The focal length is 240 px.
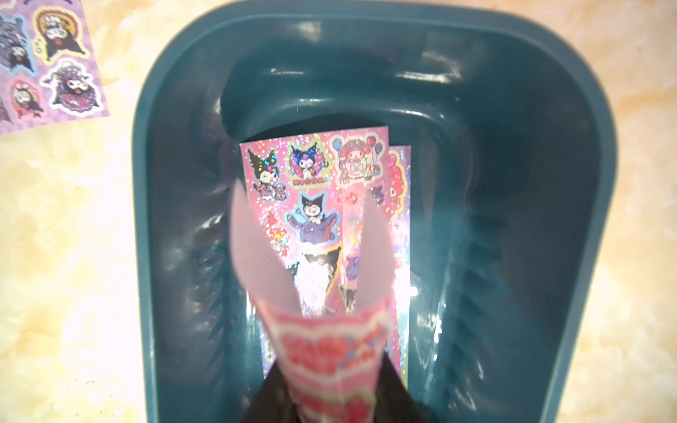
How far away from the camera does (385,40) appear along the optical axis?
84mm

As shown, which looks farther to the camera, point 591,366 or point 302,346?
point 591,366

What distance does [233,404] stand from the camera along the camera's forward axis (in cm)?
15.8

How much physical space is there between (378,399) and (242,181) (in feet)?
0.388

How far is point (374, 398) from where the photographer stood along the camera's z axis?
0.207 ft

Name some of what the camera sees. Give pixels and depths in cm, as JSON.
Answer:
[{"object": "box", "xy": [549, 183], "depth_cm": 9.4}]

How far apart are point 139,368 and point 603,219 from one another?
0.277 metres

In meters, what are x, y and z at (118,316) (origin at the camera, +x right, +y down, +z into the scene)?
(-0.153, 0.076, 0.171)

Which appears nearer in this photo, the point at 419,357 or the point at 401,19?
the point at 401,19

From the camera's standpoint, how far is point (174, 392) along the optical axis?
0.357 ft

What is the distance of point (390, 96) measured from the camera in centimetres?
12.5

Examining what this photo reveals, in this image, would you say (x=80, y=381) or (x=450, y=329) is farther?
(x=80, y=381)

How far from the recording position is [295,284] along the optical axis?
0.145 metres

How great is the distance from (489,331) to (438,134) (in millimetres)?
102

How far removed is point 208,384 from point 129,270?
0.302 feet

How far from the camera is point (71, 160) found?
154 millimetres

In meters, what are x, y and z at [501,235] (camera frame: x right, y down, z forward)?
(0.087, 0.015, 0.119)

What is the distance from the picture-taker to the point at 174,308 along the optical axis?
0.342ft
